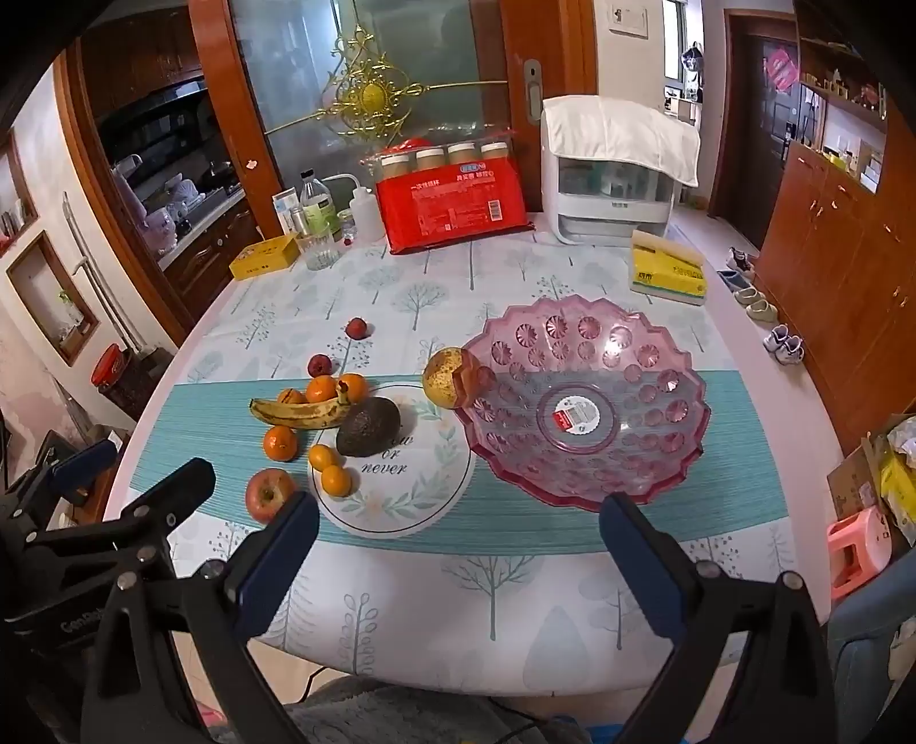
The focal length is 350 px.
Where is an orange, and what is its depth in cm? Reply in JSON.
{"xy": [335, 479], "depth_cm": 35.3}
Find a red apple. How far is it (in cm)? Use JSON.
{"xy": [268, 489], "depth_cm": 32.2}
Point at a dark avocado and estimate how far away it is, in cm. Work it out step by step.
Position in the image: (370, 427)
Opposite edges: (339, 427), (400, 427)
Size in the image = 400 − 339 = 61 px
Real size ≈ 6.8 cm
Depth = focal length × real size / size in the image = 350 × 6.8 / 61 = 39.0 cm
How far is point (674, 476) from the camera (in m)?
0.262
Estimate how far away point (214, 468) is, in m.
0.404
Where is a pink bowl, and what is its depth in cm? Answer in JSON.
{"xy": [587, 406], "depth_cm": 39.6}
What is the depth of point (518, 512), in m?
0.335
